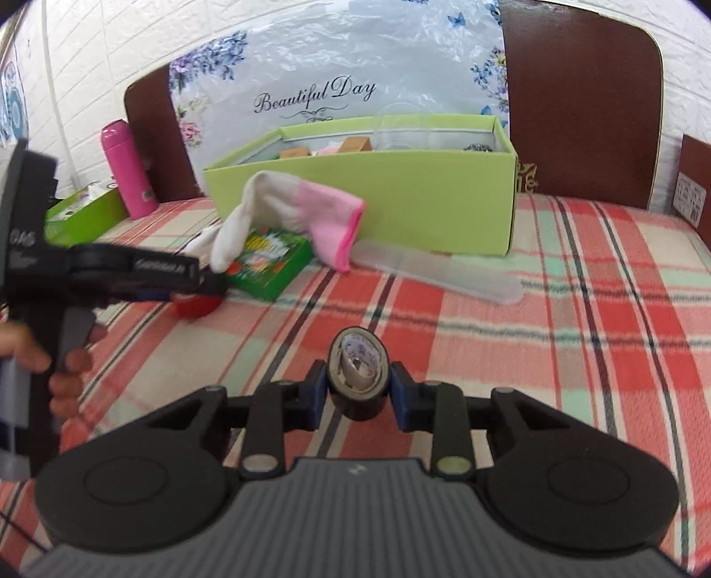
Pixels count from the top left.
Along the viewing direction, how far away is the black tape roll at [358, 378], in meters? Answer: About 0.127 meters.
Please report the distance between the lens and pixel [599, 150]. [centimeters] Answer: Approximately 28.9 centimeters.
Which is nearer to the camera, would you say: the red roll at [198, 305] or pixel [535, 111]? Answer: Pretty sure it's the red roll at [198, 305].
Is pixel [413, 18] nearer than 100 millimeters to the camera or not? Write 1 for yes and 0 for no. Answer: 0
